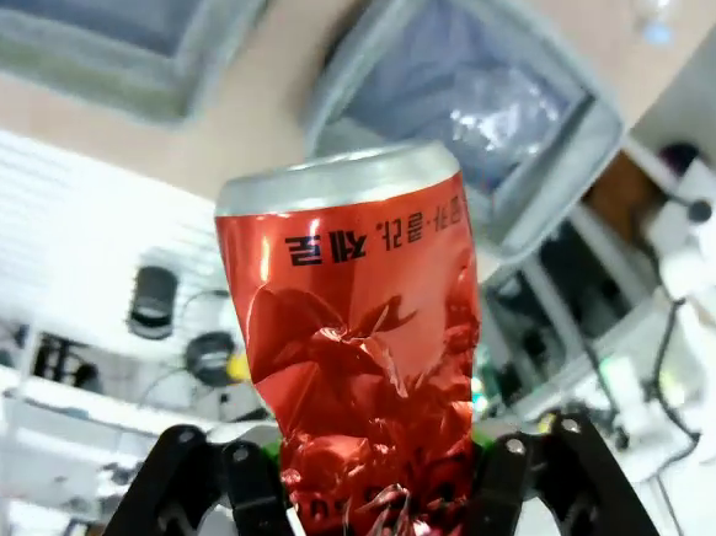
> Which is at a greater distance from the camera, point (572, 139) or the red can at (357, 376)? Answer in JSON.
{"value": "point (572, 139)"}
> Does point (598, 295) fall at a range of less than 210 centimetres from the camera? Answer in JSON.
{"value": true}
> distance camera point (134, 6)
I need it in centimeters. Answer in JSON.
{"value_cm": 31.4}
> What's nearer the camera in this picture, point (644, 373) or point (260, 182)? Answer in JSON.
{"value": "point (260, 182)"}
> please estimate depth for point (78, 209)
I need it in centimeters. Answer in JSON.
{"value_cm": 59.8}
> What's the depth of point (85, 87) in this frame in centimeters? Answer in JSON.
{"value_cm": 31.0}
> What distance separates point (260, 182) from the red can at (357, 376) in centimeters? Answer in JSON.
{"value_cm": 4.4}
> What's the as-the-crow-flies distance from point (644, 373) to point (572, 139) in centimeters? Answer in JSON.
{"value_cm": 147.4}
